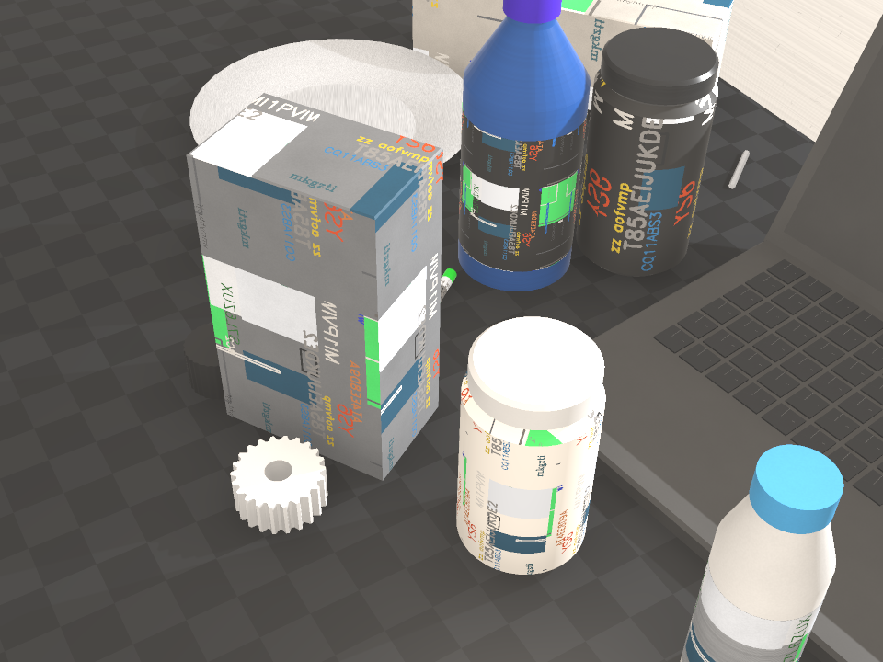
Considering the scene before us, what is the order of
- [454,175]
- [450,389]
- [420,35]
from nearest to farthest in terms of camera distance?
1. [450,389]
2. [454,175]
3. [420,35]

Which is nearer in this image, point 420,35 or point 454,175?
point 454,175

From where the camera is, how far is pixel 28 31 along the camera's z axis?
910mm

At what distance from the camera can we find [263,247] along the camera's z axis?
0.516 m

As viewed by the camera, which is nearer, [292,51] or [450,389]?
[450,389]

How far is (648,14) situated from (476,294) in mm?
249

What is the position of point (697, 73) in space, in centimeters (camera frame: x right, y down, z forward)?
(13.5, -13.6, 61.7)

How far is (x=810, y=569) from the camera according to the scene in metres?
0.418

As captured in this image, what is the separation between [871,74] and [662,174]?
13.4cm

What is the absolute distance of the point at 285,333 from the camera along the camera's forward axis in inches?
21.49

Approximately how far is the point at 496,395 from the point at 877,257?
0.995 ft

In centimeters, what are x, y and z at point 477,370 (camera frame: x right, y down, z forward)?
(1.5, 1.6, 47.9)

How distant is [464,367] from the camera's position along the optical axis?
64.2cm

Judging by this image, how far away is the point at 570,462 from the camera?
488 millimetres

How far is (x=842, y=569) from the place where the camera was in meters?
0.532

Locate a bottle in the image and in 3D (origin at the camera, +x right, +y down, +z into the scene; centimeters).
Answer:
[769,563], at (11.7, 8.3, 41.7)

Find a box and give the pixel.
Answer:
(323, 278)

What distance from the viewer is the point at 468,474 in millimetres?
511

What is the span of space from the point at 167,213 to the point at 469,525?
0.323 meters
